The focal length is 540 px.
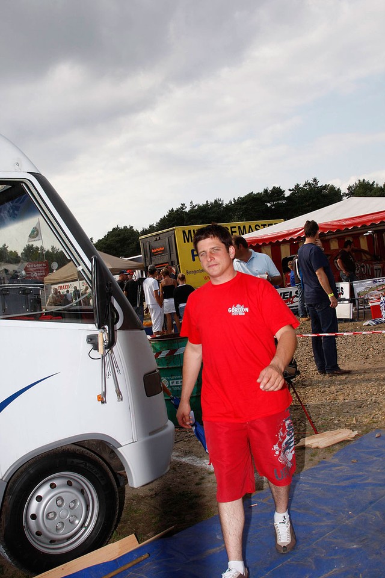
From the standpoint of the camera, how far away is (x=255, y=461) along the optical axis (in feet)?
10.2

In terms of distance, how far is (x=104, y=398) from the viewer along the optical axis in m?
3.39

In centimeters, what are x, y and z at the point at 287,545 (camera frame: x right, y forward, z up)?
(56, 322, -151)

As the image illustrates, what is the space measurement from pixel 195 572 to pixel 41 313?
1792 mm

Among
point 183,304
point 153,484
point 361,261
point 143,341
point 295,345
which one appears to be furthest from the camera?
point 361,261

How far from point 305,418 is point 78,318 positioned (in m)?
3.69

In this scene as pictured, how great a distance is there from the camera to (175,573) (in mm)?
3201

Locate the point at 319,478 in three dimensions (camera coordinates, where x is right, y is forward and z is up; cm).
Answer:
(101, 434, -151)

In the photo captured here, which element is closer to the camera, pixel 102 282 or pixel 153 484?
pixel 102 282

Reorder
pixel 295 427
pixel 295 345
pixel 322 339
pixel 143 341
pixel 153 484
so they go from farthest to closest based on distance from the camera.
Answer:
1. pixel 322 339
2. pixel 295 427
3. pixel 153 484
4. pixel 143 341
5. pixel 295 345

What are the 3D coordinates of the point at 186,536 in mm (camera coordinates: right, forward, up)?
(-38, 3664, -1663)

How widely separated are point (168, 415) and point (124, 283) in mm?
11979

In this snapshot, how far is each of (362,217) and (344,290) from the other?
10.3 ft

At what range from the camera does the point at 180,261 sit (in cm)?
2370

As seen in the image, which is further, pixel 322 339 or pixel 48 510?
pixel 322 339

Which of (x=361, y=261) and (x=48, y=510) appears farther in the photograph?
(x=361, y=261)

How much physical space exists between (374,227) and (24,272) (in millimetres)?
14923

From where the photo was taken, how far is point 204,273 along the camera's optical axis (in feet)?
80.5

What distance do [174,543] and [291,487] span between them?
1.12 m

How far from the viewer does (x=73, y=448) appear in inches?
134

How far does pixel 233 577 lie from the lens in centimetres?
286

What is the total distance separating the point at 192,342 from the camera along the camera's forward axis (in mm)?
3314

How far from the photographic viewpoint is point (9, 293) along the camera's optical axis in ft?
10.9
